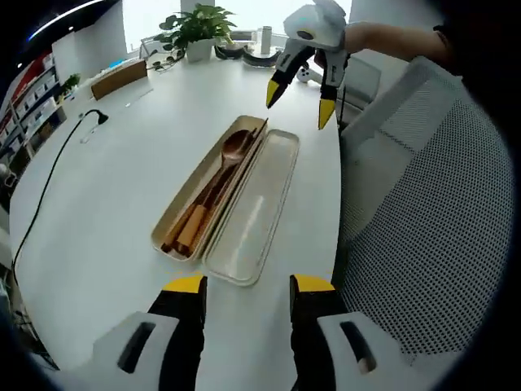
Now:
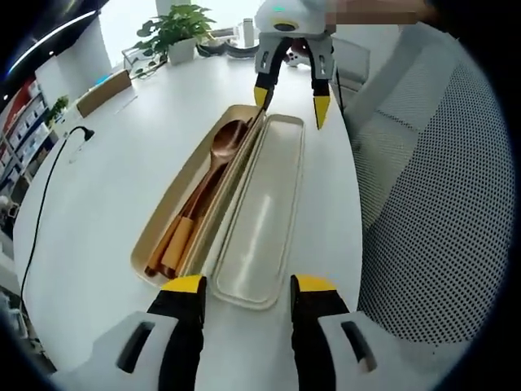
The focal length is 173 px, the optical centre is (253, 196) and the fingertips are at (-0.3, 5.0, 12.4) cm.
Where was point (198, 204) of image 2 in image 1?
[211, 195]
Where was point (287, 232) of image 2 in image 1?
[270, 228]
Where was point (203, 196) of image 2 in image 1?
[215, 189]
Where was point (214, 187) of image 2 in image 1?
[225, 183]
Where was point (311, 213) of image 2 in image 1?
[293, 215]
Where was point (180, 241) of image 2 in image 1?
[194, 224]
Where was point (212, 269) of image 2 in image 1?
[207, 252]
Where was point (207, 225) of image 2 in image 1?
[217, 214]
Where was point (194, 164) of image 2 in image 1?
[208, 162]
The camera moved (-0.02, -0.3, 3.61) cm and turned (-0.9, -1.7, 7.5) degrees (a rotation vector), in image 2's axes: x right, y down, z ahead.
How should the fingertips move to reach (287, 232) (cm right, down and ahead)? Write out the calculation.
Same point in image 1: (270, 228)
Lens distortion: small
With the camera's turn undone = (270, 228) rotated by (0.9, 1.7, -7.5) degrees = (279, 222)
Disparity in y = 222 - 232 = -10 px
Pixels from centre = 222 - 196 = 26 px
Depth = (focal length × move down - pixels from centre × move ahead) / disparity = (173 × (-0.3) - 26 × 3.61) / (-10) = (-51.9 - 93.86) / (-10) = -145.76 / (-10) = 14.6 cm
Right of the camera = (x - centre x) × depth / focal length = (287 - 253) × 14.6 / 173 = 2.9 cm
Down from the camera = (y - centre y) × depth / focal length = (232 - 196) × 14.6 / 173 = 3.0 cm
From the fingertips = (right, down, depth) - fingertips = (2.9, 3.0, 14.6) - (-0.3, 5.0, 12.4) = (3.2, -2.0, 2.2) cm
Between the fingers? no
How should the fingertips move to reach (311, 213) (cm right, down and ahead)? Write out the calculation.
Same point in image 1: (293, 215)
Lens distortion: too large to triangulate
Estimated depth ≈ 15.6 cm
Right of the camera ≈ 5.4 cm
Down from the camera ≈ 1.6 cm
From the fingertips = (right, down, depth) - fingertips = (5.4, 1.6, 15.6) - (-0.3, 5.0, 12.4) = (5.7, -3.4, 3.2) cm
Between the fingers? no
